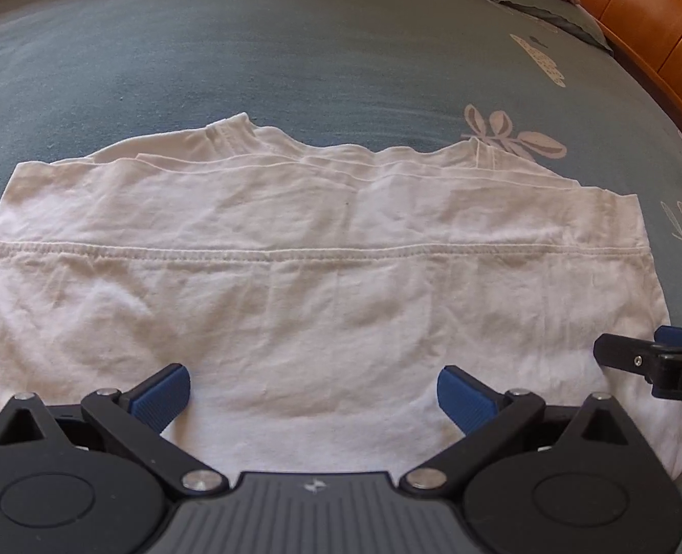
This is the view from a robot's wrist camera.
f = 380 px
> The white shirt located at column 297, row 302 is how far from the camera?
~6.6 inches
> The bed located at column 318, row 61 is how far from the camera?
~11.1 inches
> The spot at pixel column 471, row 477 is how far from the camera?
~2.5 inches
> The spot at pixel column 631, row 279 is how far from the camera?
~8.6 inches
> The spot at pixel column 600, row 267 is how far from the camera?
~8.7 inches
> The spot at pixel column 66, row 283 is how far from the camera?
~5.4 inches
